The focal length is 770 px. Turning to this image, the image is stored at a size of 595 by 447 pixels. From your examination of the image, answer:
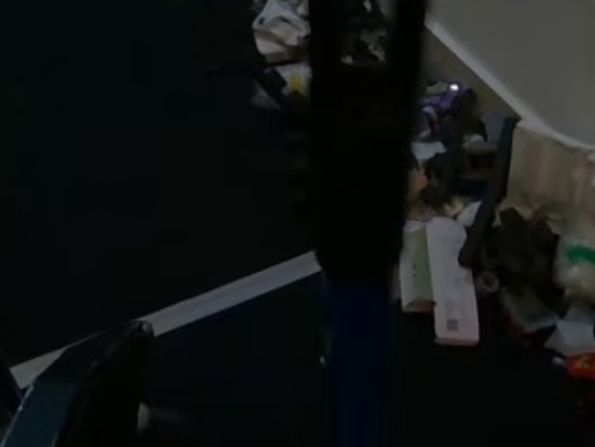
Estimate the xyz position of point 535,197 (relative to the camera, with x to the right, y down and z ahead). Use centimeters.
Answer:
(26.0, -2.9, 83.1)

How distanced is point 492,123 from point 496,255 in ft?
0.647

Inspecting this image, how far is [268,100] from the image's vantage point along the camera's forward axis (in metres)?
1.020

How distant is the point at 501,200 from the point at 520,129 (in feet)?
0.321

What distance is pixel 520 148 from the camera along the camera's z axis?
2.639 feet

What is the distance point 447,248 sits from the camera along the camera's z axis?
830 mm

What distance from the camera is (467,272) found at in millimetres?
809

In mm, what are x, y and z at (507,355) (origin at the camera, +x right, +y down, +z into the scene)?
(212, 133, 770)

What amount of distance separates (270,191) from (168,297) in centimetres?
18.3

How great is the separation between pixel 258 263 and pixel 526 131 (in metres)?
0.325

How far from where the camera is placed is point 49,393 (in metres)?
0.086

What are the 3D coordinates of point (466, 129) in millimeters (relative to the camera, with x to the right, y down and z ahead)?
(205, -115, 928)

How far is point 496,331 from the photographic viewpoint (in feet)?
2.592

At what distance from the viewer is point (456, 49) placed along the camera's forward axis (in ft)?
3.191

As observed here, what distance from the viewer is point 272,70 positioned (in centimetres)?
102.0

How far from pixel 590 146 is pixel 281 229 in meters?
0.353

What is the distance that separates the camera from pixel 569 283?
2.546ft

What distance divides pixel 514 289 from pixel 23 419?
764mm
